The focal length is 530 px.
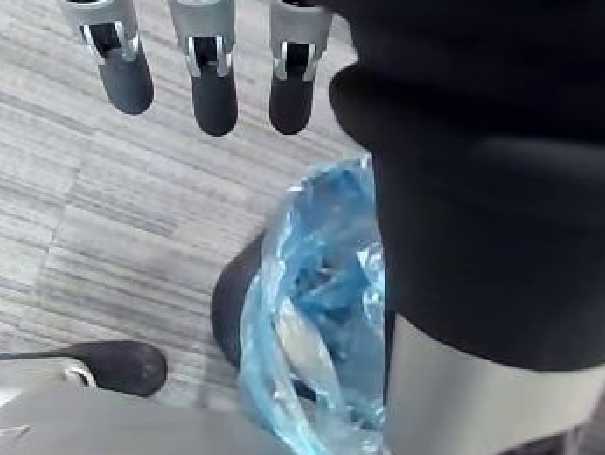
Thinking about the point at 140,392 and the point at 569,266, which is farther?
the point at 140,392

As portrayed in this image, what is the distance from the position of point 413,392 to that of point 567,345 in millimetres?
27

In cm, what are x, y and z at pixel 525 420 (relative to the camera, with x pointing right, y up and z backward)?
(3.4, -2.9, -8.1)

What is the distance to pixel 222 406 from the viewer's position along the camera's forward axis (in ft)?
1.949

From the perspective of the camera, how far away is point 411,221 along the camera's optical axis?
0.068 m

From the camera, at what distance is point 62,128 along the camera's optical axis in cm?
58.0

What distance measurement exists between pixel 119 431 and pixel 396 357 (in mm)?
78

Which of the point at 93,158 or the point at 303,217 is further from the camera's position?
the point at 93,158

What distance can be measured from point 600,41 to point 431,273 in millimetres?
35

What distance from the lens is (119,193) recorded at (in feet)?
1.939

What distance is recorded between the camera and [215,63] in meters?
0.158

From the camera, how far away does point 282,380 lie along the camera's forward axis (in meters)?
0.325

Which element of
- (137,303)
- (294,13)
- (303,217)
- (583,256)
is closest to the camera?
(583,256)

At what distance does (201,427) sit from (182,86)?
56.0 cm

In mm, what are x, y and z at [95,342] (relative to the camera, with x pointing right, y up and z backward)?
(-215, -118, -561)

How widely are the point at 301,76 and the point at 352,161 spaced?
0.258m

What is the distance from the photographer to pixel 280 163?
664mm

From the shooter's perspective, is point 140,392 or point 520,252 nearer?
point 520,252

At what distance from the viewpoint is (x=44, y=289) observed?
552mm

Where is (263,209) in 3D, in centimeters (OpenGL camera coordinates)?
(-4.8, 2.3, -64.6)

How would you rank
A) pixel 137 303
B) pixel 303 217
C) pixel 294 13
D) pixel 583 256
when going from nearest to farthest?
pixel 583 256, pixel 294 13, pixel 303 217, pixel 137 303

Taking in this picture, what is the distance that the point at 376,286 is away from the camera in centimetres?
46.2
